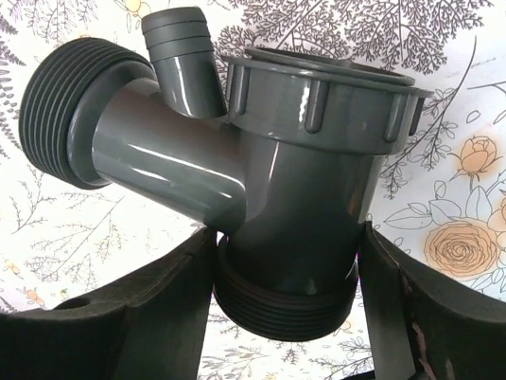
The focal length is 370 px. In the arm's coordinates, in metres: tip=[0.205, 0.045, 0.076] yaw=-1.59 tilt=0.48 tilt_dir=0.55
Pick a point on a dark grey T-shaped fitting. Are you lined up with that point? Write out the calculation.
Dark grey T-shaped fitting: at (282, 177)
Spot straight below the gripper: (288, 234)
Error right in the picture: about 0.004 m
Error up in the picture: about 0.036 m
Picture right, in the arm's axes = (cos(yaw), sin(yaw)) = (cos(-1.59), sin(-1.59)) = (-0.019, -1.000)
Picture up, in the arm's axes = (-sin(yaw), cos(yaw)) = (1.000, -0.019)
Move = error right * picture right + error up * picture up = 0.004 * (-0.019, -1.000) + 0.036 * (1.000, -0.019) = (0.036, -0.005) m
Goal = tip + move = (0.205, 0.045) + (0.036, -0.005) = (0.241, 0.040) m
Length of the move = sqrt(0.036^2 + (-0.005)^2) = 0.036 m
Lined up (within 0.02 m)? 0.036 >= 0.02, so no
